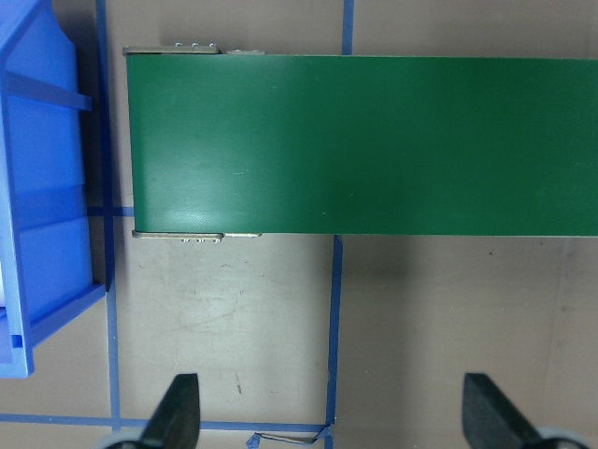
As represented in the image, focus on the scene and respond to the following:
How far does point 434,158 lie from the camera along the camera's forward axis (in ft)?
1.223

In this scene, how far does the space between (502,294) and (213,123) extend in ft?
1.127

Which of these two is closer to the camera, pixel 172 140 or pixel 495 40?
pixel 172 140

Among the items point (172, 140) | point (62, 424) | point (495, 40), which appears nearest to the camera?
point (172, 140)

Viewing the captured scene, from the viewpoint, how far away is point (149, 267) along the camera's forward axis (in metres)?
0.459

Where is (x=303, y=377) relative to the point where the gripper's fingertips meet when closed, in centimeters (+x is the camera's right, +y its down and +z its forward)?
(-1.1, 10.9, 31.7)

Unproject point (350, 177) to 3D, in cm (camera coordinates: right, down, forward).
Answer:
(4.3, -4.2, 37.5)

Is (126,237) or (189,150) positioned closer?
(189,150)

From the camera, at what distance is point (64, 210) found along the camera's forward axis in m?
0.402

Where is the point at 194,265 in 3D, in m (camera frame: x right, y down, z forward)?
(-0.113, 0.041, 0.458)

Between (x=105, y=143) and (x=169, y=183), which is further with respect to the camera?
(x=105, y=143)

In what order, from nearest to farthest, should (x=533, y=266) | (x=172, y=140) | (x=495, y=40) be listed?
(x=172, y=140), (x=495, y=40), (x=533, y=266)

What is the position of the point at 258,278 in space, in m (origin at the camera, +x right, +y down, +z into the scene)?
(-0.046, 0.055, 0.460)

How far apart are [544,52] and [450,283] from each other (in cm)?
24.7

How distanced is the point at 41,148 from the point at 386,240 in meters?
0.330

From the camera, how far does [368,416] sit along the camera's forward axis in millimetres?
484

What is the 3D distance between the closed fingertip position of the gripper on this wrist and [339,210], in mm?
231

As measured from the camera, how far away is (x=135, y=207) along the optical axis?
38.0 cm

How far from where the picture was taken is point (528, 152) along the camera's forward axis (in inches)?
14.66

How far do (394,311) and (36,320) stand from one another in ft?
1.100

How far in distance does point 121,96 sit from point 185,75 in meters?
0.109

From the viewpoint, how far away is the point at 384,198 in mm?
377

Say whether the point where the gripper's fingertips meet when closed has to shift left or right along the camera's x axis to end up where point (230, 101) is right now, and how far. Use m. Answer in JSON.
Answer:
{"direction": "left", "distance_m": 0.072}

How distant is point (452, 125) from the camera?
0.369 meters

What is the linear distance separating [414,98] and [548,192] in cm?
14.4

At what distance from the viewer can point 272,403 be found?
1.582 feet

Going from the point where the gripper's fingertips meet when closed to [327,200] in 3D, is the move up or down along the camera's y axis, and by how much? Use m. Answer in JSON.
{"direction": "up", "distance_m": 0.080}
